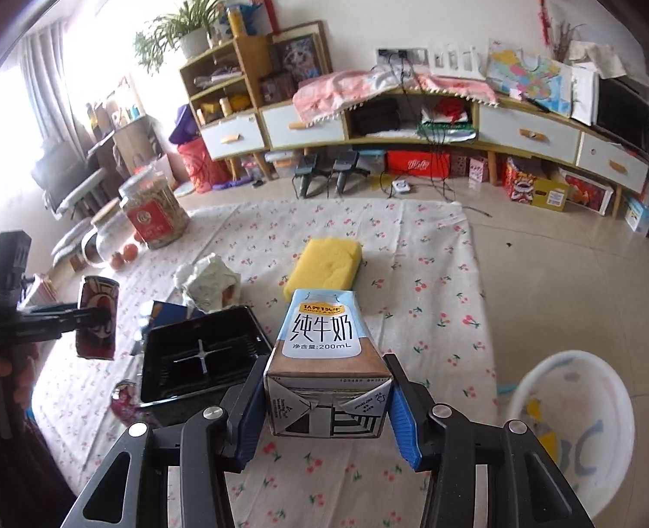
Q: How far off is the surface at (171, 346) from whoever took this picture? [centimeters]
A: 22.4
Q: Which object, the surface at (116, 343) or the surface at (314, 142), has more distance to the camera?
A: surface at (314, 142)
Q: how far the surface at (432, 119) from the surface at (314, 142)
[centimeters]
A: 51.3
